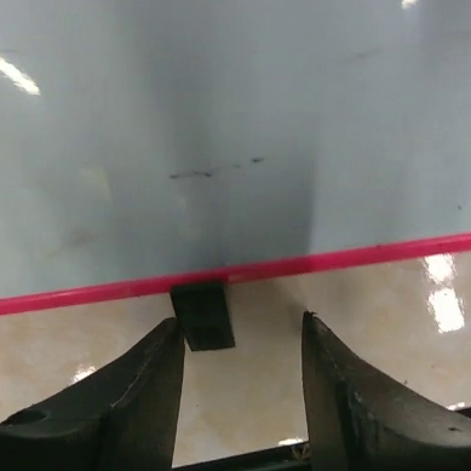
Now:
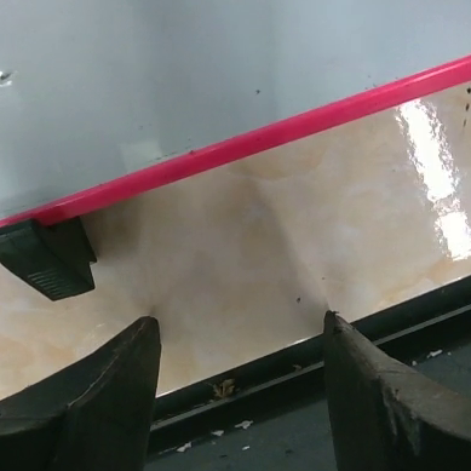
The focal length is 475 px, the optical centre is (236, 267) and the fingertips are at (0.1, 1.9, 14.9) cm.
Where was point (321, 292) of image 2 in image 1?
[428, 378]
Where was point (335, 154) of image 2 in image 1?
out of view
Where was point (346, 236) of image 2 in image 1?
[463, 332]
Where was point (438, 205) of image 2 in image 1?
out of view
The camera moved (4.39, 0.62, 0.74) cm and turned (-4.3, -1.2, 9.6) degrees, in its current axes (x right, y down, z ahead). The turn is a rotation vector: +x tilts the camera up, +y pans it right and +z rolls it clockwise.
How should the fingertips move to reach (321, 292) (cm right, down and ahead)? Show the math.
Same point in image 1: (428, 378)
Lens distortion: small
With the camera's turn undone = (428, 378) rotated by (4.3, 1.2, -9.6) degrees = (450, 308)
Disparity in x = 450 − 321 = 129 px
Pixels from centre = 450 − 236 = 214 px
Depth = (focal length × move right − pixels from centre × move ahead) ÷ disparity = (475 × 4.39 − 214 × 0.74) ÷ 129 = (2085.25 − 158.36) ÷ 129 = 1926.89 ÷ 129 = 14.9 cm
Right of the camera = (x − centre x) × depth ÷ focal length = (321 − 236) × 14.9 ÷ 475 = 2.7 cm
Down from the camera = (y − centre y) × depth ÷ focal length = (292 − 267) × 14.9 ÷ 475 = 0.8 cm
Offset = (right, down, depth) − fingertips = (2.7, 0.8, 14.9) − (0.1, 1.9, 14.9) = (2.6, -1.1, 0.0) cm
Would closing now pinch that exact spot? maybe
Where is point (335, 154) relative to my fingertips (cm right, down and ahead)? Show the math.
Same point in image 1: out of view, so can't triangulate
Estimated depth ≈ 13.4 cm
Right of the camera = (x − centre x) × depth ÷ focal length = (335 − 236) × 13.4 ÷ 475 = 2.8 cm
Down from the camera = (y − centre y) × depth ÷ focal length = (154 − 267) × 13.4 ÷ 475 = -3.2 cm
Offset = (right, down, depth) − fingertips = (2.8, -3.2, 13.4) − (0.1, 1.9, 14.9) = (2.7, -5.1, -1.5) cm
Would closing now pinch that exact spot? no
